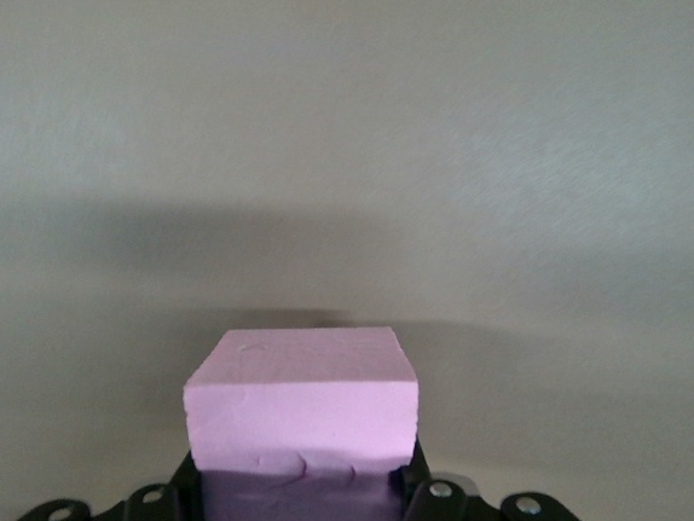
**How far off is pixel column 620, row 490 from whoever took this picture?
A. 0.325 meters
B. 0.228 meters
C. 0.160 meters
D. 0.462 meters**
B.

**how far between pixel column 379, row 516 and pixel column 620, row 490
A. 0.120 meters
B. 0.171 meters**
B.

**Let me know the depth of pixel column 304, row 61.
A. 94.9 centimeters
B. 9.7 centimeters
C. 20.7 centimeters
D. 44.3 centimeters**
C.

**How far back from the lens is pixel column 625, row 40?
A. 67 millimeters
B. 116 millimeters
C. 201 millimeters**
C.

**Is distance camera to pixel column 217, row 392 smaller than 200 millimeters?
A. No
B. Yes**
B.

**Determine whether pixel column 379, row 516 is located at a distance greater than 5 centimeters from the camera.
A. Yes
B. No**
A.

